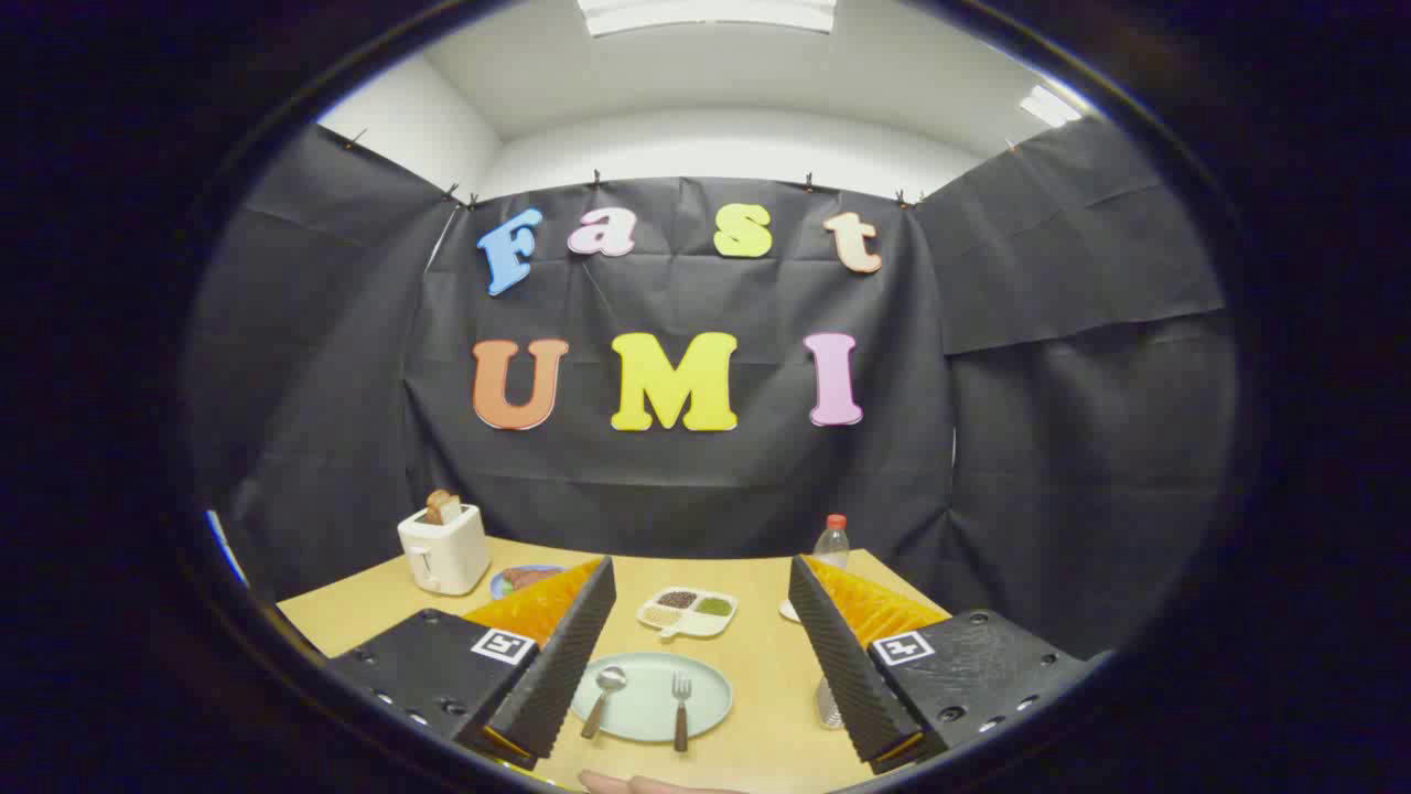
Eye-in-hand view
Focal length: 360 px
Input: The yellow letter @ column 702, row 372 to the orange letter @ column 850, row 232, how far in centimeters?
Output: 81.3 cm
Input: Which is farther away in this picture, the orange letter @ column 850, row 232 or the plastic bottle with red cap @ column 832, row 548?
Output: the orange letter
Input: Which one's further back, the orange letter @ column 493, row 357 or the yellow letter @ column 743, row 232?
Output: the yellow letter
